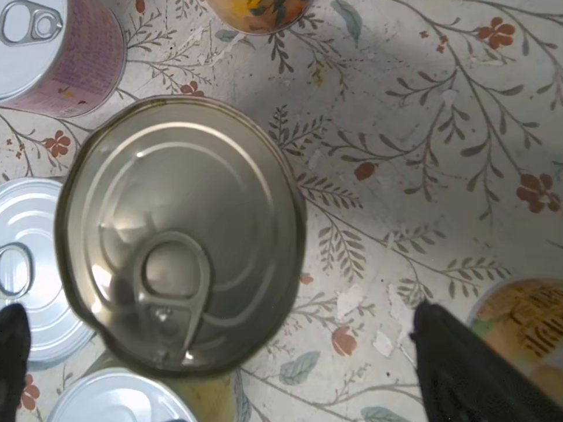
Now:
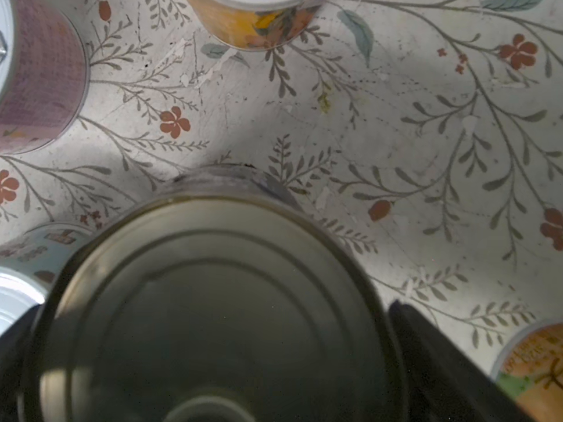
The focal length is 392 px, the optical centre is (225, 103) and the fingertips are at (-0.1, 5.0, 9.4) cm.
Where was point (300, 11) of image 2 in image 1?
out of view
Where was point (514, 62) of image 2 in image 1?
[492, 42]
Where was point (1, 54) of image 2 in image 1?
[58, 28]
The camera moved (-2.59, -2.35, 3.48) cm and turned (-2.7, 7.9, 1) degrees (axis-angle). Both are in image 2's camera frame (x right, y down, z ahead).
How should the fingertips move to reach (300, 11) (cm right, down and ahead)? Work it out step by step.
Match in image 1: out of view, so can't triangulate
Estimated depth ≈ 15.9 cm
Right of the camera ≈ 3.1 cm
Down from the camera ≈ -3.5 cm
Offset = (right, down, depth) - fingertips = (3.1, -3.5, 15.9) - (-0.1, 5.0, 9.4) = (3.2, -8.5, 6.5) cm
Would closing now pinch that exact spot? no
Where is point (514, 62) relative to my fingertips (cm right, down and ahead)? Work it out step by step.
Match in image 1: (492, 42)
Lens distortion: small
With the camera's turn undone = (492, 42) rotated by (2.7, -7.9, -1) degrees = (420, 25)
Disparity in x = 420 - 514 = -94 px
Pixels from centre = 420 - 225 = 195 px
Depth = (focal length × move right - pixels from centre × move ahead) / disparity = (392 × (-2.59) - 195 × 3.48) / (-94) = (-1015.28 - 678.6) / (-94) = -1693.88 / (-94) = 18.0 cm
Right of the camera ≈ 13.4 cm
Down from the camera ≈ -1.8 cm
Offset = (right, down, depth) - fingertips = (13.4, -1.8, 18.0) - (-0.1, 5.0, 9.4) = (13.5, -6.8, 8.6) cm
Would closing now pinch that exact spot? no
